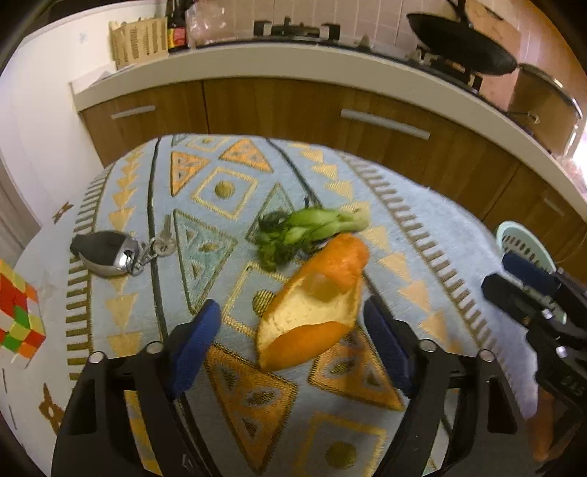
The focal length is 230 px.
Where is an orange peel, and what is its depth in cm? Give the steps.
Position in the image: (315, 304)
Endpoints: (286, 281), (345, 336)
Size in pixels = sqrt((345 - 286)^2 + (336 - 281)^2) = 81 px
Actual size ≈ 4.0 cm
Depth = focal length * actual size / size in pixels = 230 * 4.0 / 81 = 11.4 cm
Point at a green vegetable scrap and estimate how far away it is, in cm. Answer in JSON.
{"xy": [312, 229], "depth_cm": 14.0}
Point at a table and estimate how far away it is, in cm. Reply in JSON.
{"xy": [440, 235], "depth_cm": 17.8}
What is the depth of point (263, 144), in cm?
22.2
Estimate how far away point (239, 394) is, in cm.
9.5
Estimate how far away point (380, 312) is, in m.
0.091
